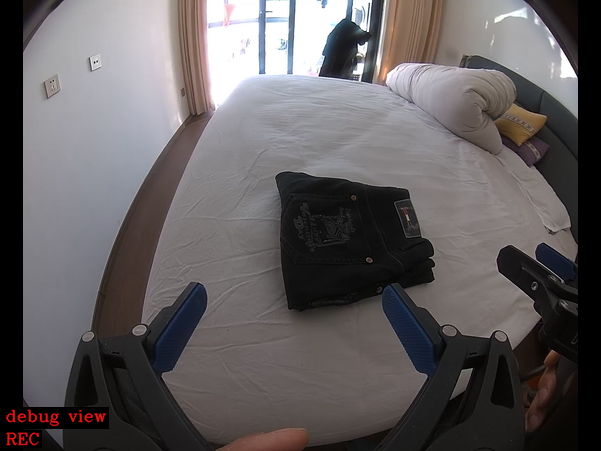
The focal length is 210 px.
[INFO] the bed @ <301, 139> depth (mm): 573
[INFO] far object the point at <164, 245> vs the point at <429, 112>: point at <429, 112>
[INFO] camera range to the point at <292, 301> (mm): 259
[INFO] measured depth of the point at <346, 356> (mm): 235
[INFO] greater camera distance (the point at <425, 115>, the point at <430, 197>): point at <425, 115>
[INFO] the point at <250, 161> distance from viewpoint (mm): 476
